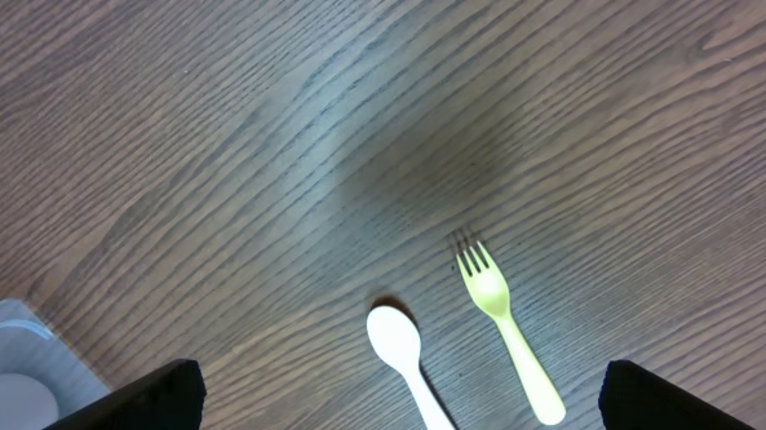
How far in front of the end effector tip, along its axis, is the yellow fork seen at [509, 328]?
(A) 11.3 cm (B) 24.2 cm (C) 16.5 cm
(C) 16.5 cm
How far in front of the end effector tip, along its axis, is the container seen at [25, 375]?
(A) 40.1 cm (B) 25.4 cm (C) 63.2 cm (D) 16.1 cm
(D) 16.1 cm
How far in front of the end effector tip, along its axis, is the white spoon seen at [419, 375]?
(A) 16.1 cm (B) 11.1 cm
(A) 16.1 cm
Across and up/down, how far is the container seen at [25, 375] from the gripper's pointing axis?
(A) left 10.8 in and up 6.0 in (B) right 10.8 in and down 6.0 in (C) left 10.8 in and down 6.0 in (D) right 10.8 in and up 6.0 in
(C) left 10.8 in and down 6.0 in
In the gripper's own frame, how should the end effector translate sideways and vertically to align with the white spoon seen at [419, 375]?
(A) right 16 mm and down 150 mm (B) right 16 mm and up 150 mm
(A) right 16 mm and down 150 mm
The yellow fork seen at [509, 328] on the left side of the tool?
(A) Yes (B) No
(B) No
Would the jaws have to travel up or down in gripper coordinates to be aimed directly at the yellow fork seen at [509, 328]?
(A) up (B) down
(B) down
